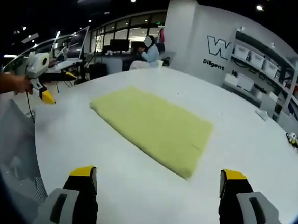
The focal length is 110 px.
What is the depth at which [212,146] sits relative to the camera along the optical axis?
24.2cm

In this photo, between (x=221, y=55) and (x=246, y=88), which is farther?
(x=221, y=55)

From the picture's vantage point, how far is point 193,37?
2.008 metres

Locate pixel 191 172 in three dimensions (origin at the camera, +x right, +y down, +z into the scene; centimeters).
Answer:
(8.3, 12.0, 17.8)

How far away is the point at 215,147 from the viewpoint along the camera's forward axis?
238 millimetres

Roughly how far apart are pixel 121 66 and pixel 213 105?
2.026 meters

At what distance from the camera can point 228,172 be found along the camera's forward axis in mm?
75

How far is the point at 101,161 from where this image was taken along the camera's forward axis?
0.606ft

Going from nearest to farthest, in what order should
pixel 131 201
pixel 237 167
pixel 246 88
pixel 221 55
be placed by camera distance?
pixel 131 201
pixel 237 167
pixel 246 88
pixel 221 55

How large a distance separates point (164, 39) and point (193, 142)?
8.988 ft

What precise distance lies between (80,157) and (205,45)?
2.826 meters

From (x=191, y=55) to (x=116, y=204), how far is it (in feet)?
9.282

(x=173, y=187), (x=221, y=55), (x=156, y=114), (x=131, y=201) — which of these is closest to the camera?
(x=131, y=201)

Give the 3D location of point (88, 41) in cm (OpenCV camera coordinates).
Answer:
(-355.0, -411.4, 451.4)

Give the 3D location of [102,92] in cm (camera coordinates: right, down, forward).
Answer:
(-21.0, -9.1, 44.6)

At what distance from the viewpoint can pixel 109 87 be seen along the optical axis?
1.632 ft

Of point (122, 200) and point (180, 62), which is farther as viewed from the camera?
point (180, 62)

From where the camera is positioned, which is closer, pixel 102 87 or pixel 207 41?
pixel 102 87

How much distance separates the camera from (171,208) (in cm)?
11.9

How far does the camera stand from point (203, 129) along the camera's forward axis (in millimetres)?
293

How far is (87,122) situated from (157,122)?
0.204 metres

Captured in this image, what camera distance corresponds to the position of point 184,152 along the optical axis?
220mm

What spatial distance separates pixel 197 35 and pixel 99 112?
2778mm
